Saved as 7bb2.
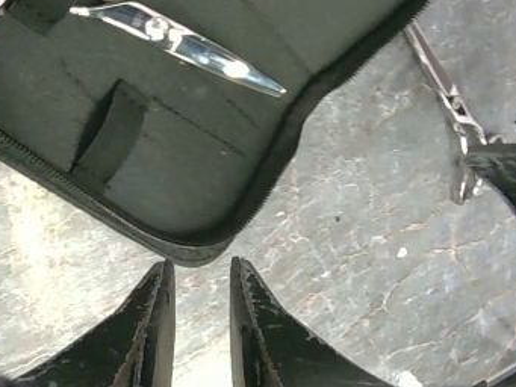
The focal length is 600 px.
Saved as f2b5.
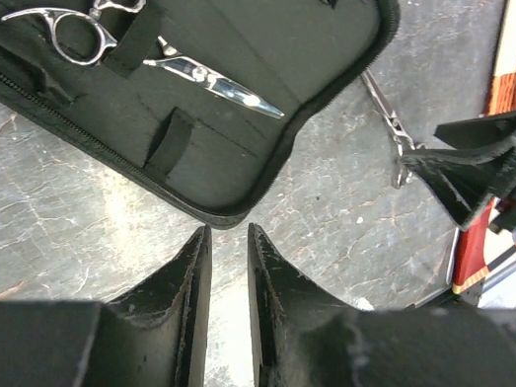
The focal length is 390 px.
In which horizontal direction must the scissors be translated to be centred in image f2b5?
right

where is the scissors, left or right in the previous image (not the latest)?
left

